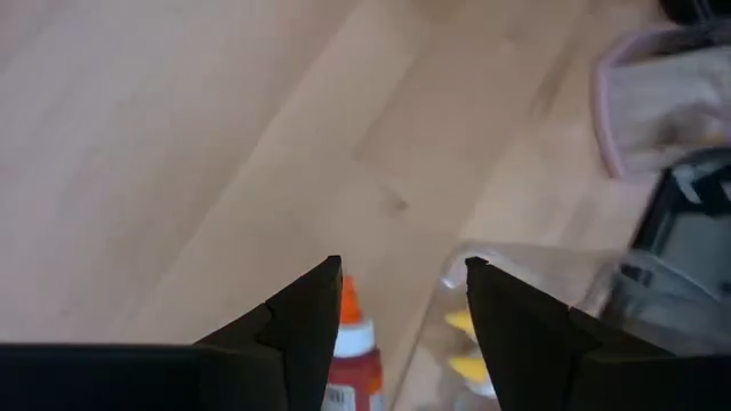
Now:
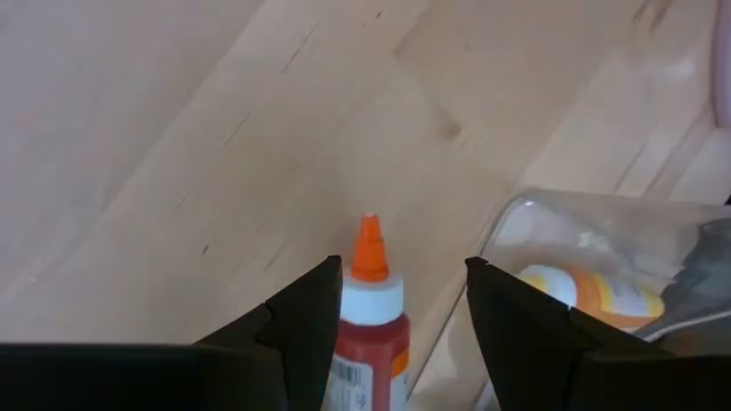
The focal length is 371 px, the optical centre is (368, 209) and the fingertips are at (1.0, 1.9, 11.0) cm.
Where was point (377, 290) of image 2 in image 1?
[353, 329]
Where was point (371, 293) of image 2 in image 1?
[349, 332]
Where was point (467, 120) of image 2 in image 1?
[411, 197]
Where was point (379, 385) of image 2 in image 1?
[361, 401]
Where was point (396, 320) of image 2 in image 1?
[370, 352]
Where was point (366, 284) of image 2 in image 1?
[343, 327]
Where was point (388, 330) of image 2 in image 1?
[365, 360]
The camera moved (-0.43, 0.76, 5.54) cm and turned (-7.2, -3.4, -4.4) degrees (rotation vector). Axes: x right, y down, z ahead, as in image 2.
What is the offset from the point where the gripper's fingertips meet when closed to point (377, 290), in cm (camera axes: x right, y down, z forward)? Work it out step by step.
Same point in image 1: (353, 329)
Lens distortion: small, but the shift is too small to rely on once the turn is undone
Depth ≈ 13.8 cm
Right of the camera = (x - centre x) * depth / focal length = (377 - 368) * 13.8 / 371 = 0.3 cm
Down from the camera = (y - centre y) * depth / focal length = (290 - 209) * 13.8 / 371 = 3.0 cm
Offset = (right, down, depth) - fingertips = (0.3, 3.0, 13.8) - (1.0, 1.9, 11.0) = (-0.7, 1.1, 2.8) cm
Between the fingers? no
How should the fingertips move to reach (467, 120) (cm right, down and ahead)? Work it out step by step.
Same point in image 1: (411, 197)
Lens distortion: small
With the camera's turn undone = (411, 197) rotated by (7.2, 3.4, 4.4) degrees = (437, 154)
Disparity in y = 154 - 120 = 34 px
Pixels from centre = 154 - 209 = -55 px
Depth = (focal length * move down - pixels from centre * move ahead) / disparity = (371 * 0.76 - (-55) * 5.54) / 34 = (281.96 - (-304.7)) / 34 = 586.66 / 34 = 17.3 cm
Right of the camera = (x - centre x) * depth / focal length = (467 - 368) * 17.3 / 371 = 4.6 cm
Down from the camera = (y - centre y) * depth / focal length = (120 - 209) * 17.3 / 371 = -4.2 cm
Offset = (right, down, depth) - fingertips = (4.6, -4.2, 17.3) - (1.0, 1.9, 11.0) = (3.6, -6.1, 6.3) cm
Between the fingers? no
